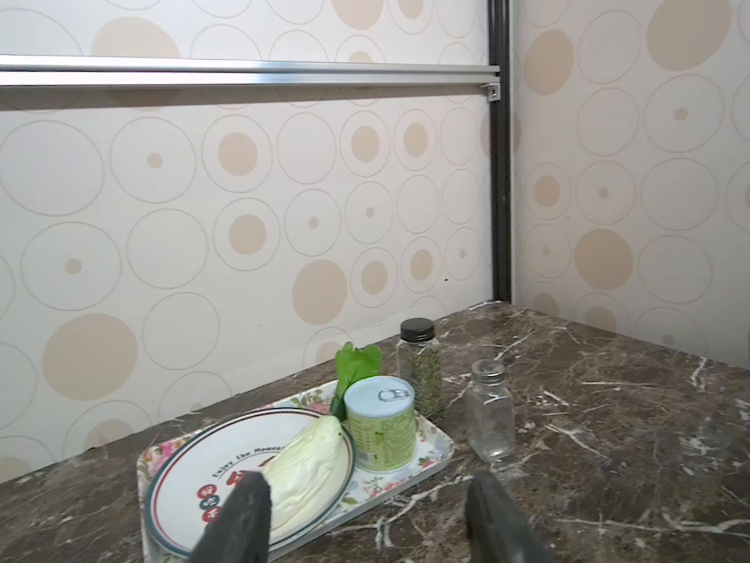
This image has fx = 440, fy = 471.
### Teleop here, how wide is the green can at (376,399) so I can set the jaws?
~6.8 centimeters.

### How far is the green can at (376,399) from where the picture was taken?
~46.1 centimeters.

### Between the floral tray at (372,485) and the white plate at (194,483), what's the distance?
~18.0 centimeters.

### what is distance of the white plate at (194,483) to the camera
~44.1 centimeters.

